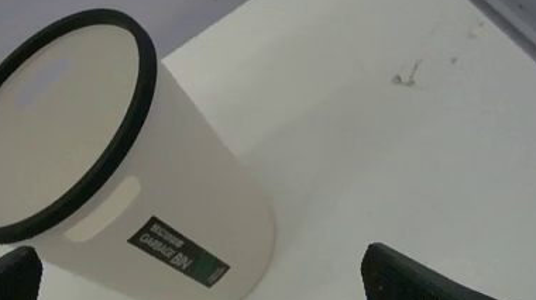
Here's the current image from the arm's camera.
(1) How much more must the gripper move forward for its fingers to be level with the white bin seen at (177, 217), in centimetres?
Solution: Roughly 16.0 centimetres ahead of the tips.
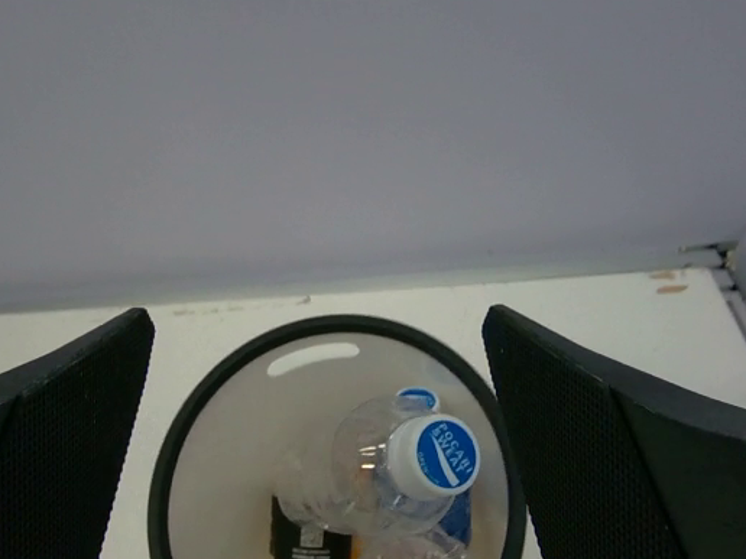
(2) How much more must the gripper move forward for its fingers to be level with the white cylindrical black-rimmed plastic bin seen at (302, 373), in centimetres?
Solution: Roughly 8.8 centimetres ahead of the tips.
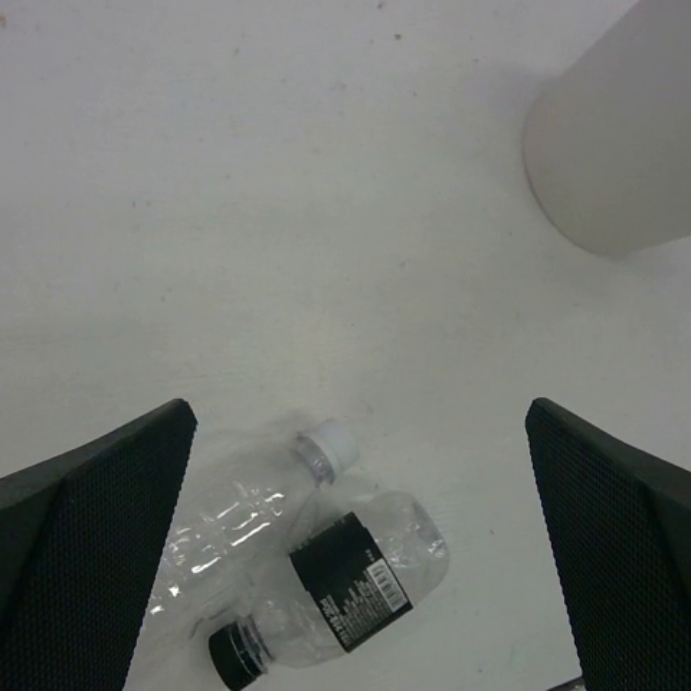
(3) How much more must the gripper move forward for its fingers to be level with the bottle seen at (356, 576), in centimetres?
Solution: Roughly 2.5 centimetres ahead of the tips.
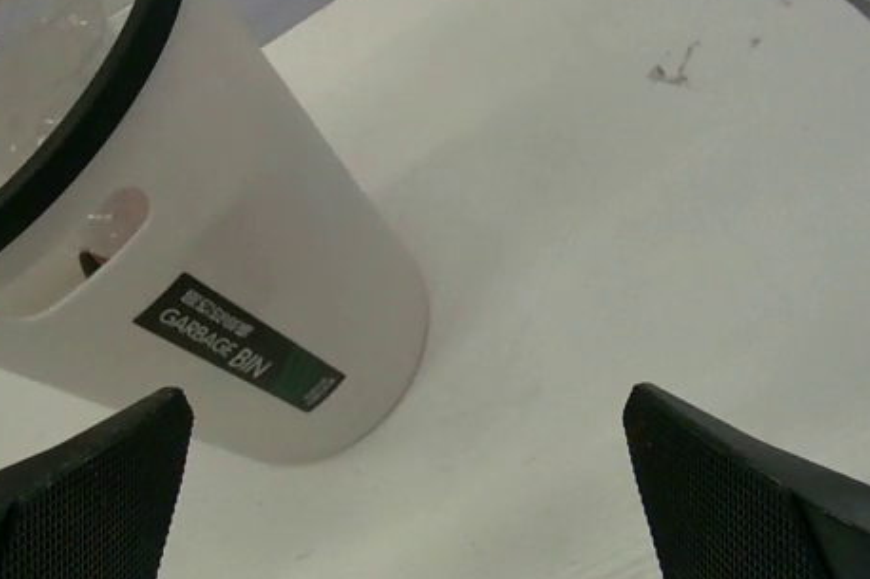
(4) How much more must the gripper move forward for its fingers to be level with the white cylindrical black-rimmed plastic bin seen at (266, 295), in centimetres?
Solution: Roughly 10.8 centimetres ahead of the tips.
